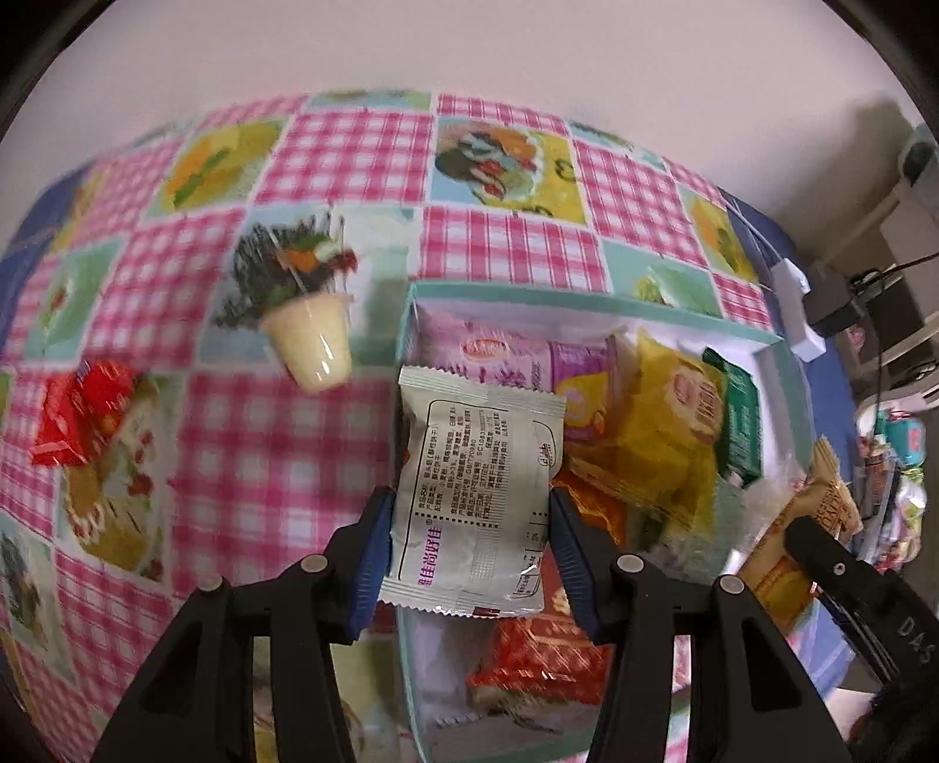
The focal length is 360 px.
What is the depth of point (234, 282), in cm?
17.0
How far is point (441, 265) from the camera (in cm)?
19.5
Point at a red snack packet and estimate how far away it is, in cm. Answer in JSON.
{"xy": [543, 655], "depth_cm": 10.8}
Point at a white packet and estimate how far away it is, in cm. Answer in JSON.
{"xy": [484, 449], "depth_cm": 11.1}
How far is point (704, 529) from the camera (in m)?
0.13
